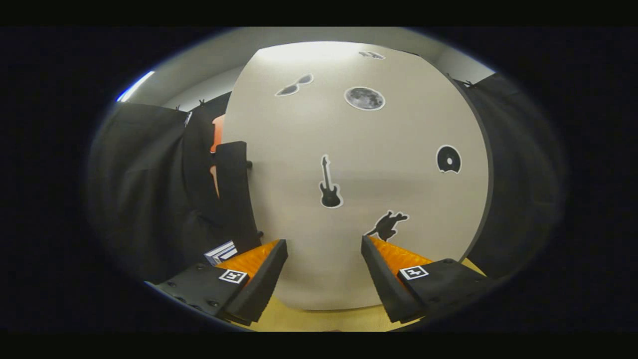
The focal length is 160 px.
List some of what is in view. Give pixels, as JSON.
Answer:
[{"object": "cabinet door", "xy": [349, 174]}]

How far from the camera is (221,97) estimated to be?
31.48 inches
